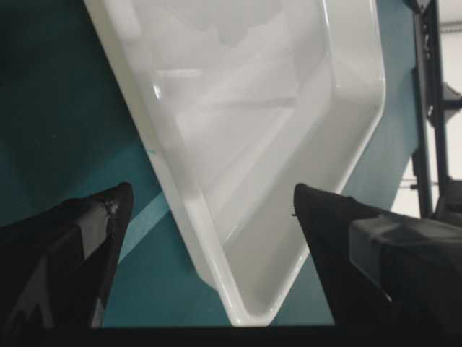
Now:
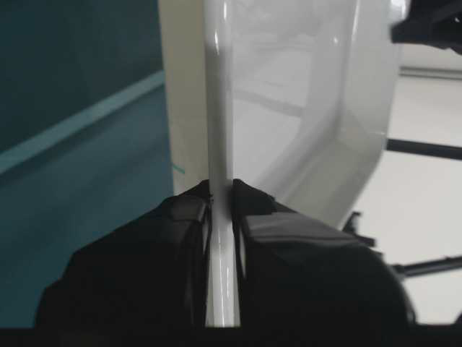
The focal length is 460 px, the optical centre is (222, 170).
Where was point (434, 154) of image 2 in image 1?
out of view
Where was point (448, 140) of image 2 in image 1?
out of view
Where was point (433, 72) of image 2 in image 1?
[456, 25]
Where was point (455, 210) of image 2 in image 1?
out of view
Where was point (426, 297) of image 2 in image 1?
out of view
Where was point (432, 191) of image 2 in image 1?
out of view
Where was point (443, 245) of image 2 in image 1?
out of view
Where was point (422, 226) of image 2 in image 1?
out of view
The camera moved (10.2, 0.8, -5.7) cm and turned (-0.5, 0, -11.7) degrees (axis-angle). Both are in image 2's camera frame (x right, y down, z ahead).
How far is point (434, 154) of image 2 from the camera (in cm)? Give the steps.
In image 1: out of view, so can't triangulate
Depth by eye ≈ 84.3 cm
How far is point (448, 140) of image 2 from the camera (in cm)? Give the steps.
In image 1: out of view, so can't triangulate
Depth by eye ≈ 130.3 cm
